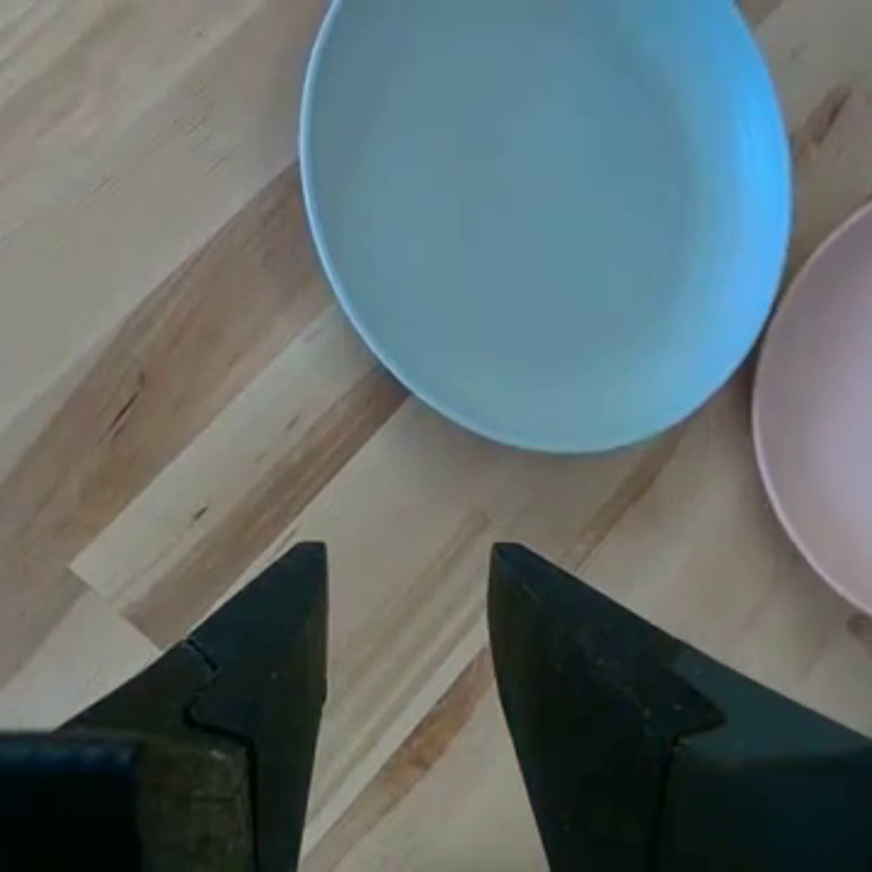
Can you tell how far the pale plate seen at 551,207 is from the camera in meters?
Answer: Maybe 0.300 meters.
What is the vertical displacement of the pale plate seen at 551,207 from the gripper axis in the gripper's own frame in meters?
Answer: Roughly 0.038 meters up.
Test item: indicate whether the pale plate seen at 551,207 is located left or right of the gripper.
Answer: Pretty sure it's right.
